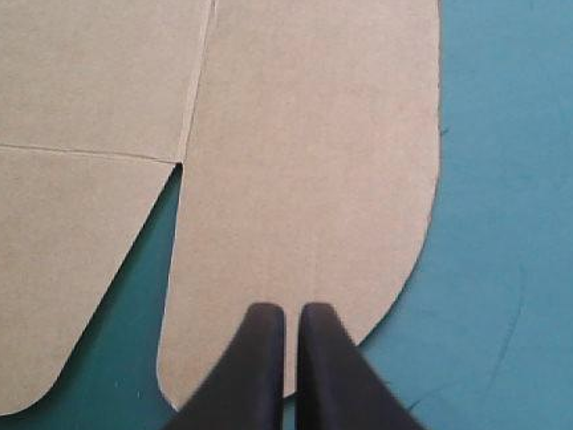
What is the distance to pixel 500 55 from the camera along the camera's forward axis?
0.803ft

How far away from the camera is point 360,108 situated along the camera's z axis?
0.233 metres

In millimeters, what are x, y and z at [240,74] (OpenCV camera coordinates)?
(-17, -52, 240)

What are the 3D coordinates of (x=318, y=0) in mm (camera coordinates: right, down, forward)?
(13, -83, 249)

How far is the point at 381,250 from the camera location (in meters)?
0.213

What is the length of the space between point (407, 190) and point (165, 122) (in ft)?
0.290

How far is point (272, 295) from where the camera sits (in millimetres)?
208

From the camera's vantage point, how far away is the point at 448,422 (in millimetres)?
199

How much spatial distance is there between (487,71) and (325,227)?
0.289 ft

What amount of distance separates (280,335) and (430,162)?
0.134m

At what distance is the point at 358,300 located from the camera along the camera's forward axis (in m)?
0.208

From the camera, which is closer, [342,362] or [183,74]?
[342,362]

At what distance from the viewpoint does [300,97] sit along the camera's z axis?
0.235 meters

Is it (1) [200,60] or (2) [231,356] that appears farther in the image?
(1) [200,60]

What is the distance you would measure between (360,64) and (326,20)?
0.023 meters

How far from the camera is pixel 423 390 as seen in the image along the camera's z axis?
0.202m

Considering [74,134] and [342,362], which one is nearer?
[342,362]

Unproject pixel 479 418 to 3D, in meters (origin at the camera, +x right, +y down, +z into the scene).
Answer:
(0.057, 0.060, 0.198)

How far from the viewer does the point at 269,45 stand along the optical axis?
24.3cm

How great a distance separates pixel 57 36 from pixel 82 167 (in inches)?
2.39

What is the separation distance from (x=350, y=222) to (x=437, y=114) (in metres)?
0.052
